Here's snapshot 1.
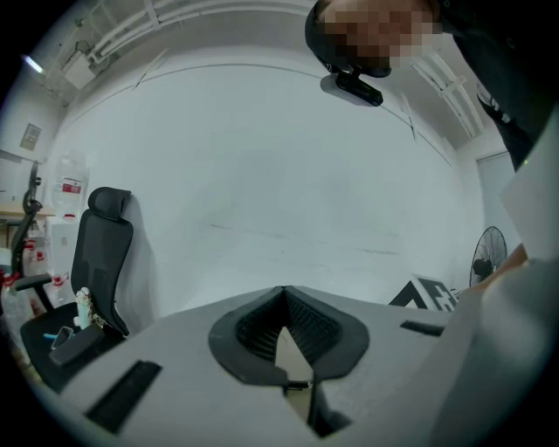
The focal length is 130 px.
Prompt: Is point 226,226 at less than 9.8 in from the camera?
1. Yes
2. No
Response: 2.

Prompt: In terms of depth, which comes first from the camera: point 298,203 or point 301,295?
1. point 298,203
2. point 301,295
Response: 2.

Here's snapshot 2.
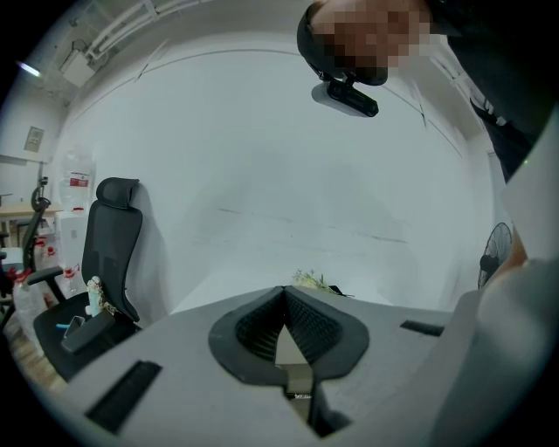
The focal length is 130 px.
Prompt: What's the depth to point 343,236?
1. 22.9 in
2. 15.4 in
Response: 1.

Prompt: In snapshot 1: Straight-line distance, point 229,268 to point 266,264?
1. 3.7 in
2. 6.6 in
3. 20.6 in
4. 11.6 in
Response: 2.

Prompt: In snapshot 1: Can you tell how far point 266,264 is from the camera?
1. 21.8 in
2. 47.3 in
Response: 1.

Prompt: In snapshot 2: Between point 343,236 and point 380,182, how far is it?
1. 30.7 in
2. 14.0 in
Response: 2.

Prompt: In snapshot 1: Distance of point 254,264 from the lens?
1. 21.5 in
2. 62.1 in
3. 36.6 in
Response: 1.

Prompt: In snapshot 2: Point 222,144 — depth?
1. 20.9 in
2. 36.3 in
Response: 1.

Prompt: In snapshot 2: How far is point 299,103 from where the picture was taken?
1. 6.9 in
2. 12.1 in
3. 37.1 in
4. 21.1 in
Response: 4.

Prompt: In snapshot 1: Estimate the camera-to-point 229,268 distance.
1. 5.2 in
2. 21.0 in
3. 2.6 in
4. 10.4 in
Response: 2.

